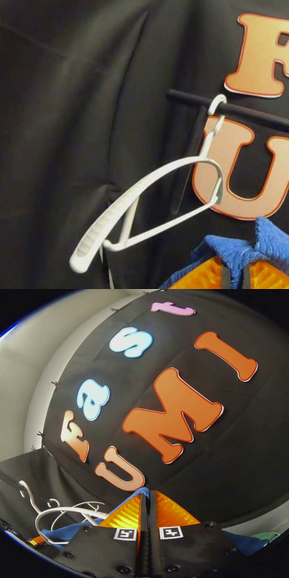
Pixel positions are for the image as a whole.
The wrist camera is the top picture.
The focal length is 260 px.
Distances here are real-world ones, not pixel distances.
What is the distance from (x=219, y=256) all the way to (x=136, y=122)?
73.0 centimetres

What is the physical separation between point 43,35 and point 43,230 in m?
0.532

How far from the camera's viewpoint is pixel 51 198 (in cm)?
65.6

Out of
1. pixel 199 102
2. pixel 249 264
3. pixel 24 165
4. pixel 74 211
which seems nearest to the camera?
pixel 249 264

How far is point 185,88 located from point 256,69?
233 millimetres

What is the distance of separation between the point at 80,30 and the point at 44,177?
0.411 meters

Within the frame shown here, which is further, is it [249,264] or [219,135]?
[219,135]

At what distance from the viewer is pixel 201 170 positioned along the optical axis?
734 mm

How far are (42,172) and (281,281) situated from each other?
0.602 metres

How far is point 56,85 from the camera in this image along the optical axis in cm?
58.1

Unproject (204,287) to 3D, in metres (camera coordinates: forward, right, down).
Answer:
(0.101, 0.020, 0.076)

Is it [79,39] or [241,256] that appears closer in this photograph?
[241,256]

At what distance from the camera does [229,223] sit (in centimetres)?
70.7

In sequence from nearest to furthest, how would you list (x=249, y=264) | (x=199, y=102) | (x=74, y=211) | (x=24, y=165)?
(x=249, y=264) < (x=199, y=102) < (x=24, y=165) < (x=74, y=211)

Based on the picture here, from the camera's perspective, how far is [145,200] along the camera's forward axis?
83.4 cm

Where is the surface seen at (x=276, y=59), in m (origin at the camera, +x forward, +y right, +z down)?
(0.646, 0.374, -0.290)

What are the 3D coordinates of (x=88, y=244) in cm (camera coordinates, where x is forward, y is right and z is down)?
(17.0, -4.6, 7.9)

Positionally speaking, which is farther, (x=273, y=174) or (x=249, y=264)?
(x=273, y=174)

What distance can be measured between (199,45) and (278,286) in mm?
802

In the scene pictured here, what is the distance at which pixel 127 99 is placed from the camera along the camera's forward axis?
83.8cm

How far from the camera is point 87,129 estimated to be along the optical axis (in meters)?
0.738

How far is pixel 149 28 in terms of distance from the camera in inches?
32.21

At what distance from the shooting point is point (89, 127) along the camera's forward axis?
0.751 m
